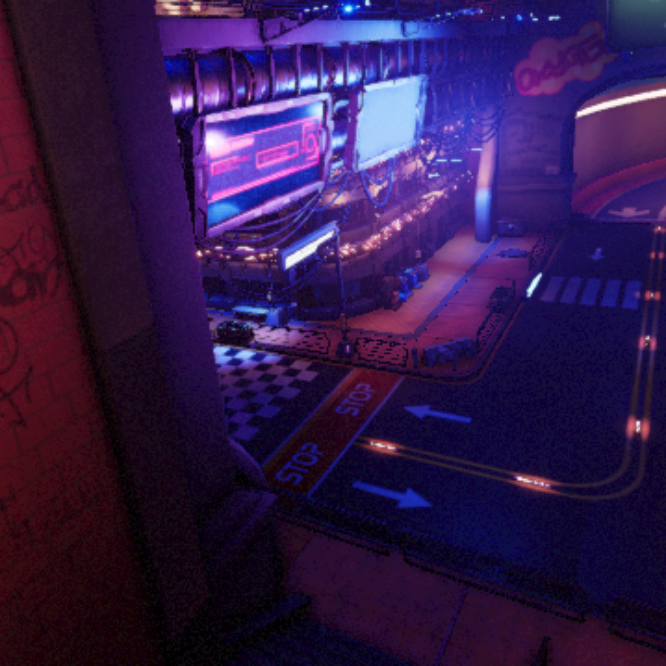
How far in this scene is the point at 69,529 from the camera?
31.5ft

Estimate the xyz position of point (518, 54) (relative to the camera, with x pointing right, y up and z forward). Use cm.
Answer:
(1379, 2115, 4485)

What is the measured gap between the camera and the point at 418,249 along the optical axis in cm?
4060

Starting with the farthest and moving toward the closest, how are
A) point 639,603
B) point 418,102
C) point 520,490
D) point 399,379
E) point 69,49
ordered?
point 399,379 → point 418,102 → point 520,490 → point 639,603 → point 69,49

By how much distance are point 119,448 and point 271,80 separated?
38.1ft

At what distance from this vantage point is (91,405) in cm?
965

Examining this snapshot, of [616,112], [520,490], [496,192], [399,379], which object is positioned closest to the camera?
[520,490]

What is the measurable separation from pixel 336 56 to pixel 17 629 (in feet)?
62.3

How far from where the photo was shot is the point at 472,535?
20030mm

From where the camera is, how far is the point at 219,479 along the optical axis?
14658mm

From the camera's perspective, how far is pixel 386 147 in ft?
80.1

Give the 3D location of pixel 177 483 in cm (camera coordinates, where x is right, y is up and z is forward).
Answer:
(-304, -284, 1141)

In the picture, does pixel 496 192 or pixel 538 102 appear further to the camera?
pixel 496 192

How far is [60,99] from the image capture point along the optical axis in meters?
7.93

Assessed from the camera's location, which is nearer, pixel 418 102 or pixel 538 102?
pixel 418 102

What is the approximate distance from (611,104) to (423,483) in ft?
172

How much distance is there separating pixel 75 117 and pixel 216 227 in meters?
6.91

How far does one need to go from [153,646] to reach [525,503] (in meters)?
13.6

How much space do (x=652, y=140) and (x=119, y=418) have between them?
229 feet

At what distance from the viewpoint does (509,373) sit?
29234mm

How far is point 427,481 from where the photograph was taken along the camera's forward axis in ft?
73.9

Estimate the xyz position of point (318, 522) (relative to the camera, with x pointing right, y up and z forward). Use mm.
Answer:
(-617, -6275, 20642)

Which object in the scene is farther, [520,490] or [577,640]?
[520,490]
